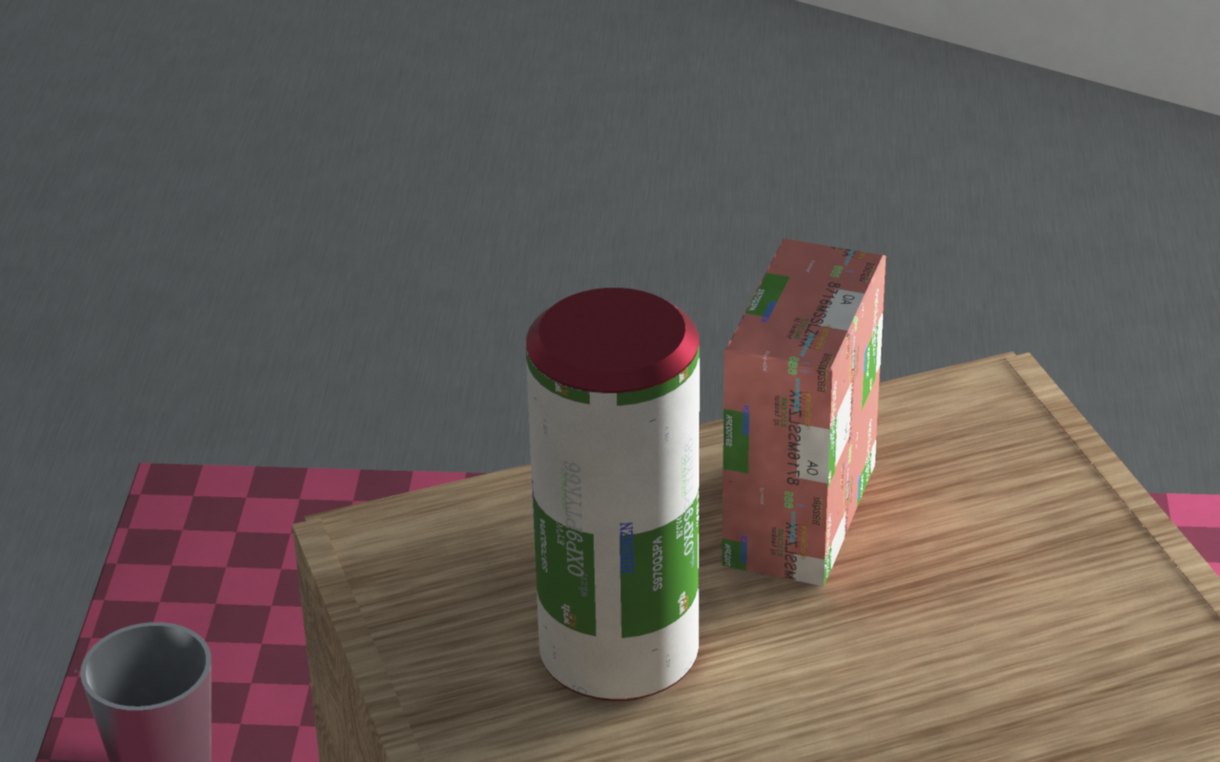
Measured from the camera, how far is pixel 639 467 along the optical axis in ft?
2.63

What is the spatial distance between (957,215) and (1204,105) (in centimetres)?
49.1

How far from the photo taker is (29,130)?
3.99m

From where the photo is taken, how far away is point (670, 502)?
2.677 ft

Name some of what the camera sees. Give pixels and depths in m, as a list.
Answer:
- box [801,410]: 0.865 m

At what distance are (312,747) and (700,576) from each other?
75.7cm

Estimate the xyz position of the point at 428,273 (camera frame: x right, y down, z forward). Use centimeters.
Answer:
(-25.3, -14.9, 365.1)

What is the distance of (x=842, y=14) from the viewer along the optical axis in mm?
4236

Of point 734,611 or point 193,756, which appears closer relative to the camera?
point 734,611

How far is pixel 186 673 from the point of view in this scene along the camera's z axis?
156.8 centimetres

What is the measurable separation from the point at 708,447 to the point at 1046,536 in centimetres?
13.0

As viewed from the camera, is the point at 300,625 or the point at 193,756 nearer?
the point at 193,756

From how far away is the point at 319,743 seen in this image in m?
1.00

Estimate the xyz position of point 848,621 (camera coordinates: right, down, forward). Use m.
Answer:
(0.081, 0.082, 0.892)

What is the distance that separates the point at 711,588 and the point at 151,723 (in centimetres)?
68.1

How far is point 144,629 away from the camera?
5.109 feet

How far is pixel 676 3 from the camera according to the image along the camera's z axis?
4.28 metres

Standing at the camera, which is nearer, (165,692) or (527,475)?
(527,475)
